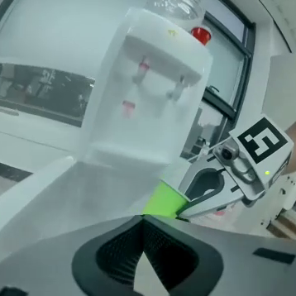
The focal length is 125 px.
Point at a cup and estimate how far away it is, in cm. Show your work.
Pixel: (165, 200)
Edges: (150, 195), (176, 212)
Size in the image = sqrt((176 - 150)**2 + (212 - 195)**2) = 31 px
True size ~ 5.0 cm
Depth = focal length * true size / size in the image = 125 * 5.0 / 31 = 20.2 cm
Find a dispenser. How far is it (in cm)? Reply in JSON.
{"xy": [145, 87], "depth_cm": 30.6}
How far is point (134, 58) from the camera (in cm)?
26.1
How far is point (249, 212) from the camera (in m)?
0.809
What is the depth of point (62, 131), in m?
0.745
